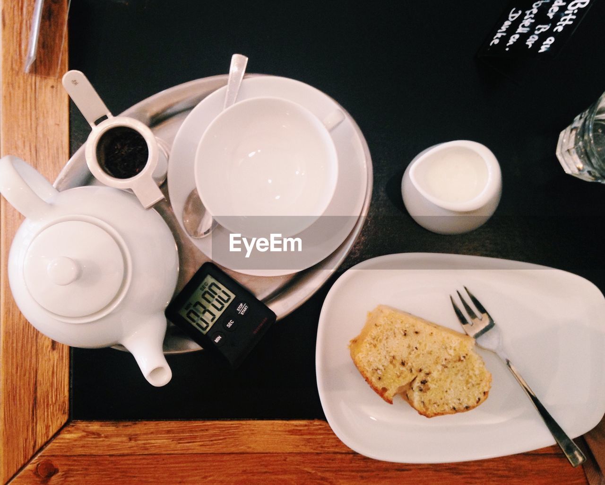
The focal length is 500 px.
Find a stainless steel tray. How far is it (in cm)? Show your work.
Location: (190, 256)
Endpoints: (122, 113), (306, 300)
Apparent span = √((306 − 122)² + (300 − 113)²) = 262 px
Physical span ≈ 21.1 cm
Depth = focal length × physical span / apparent span = 500 × 21.1 / 262 = 40.3 cm
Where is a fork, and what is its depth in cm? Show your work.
Location: (494, 344)
Endpoints: (457, 291), (580, 463)
Apparent span = √((580 − 457)² + (463 − 291)²) = 211 px
Physical span ≈ 16.9 cm
Depth = focal length × physical span / apparent span = 500 × 16.9 / 211 = 40.0 cm
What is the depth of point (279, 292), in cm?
40.3
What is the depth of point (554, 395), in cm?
40.0
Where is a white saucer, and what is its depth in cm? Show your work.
Location: (343, 188)
Endpoints: (177, 134), (363, 197)
Apparent span = √((363 − 177)² + (197 − 134)²) = 196 px
Physical span ≈ 15.3 cm
Depth = focal length × physical span / apparent span = 500 × 15.3 / 196 = 39.0 cm
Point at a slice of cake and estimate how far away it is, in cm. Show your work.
Location: (420, 363)
Endpoints: (358, 335), (487, 394)
Apparent span = √((487 − 358)² + (394 − 335)²) = 142 px
Physical span ≈ 11.0 cm
Depth = focal length × physical span / apparent span = 500 × 11.0 / 142 = 38.7 cm
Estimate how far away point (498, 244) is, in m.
0.412
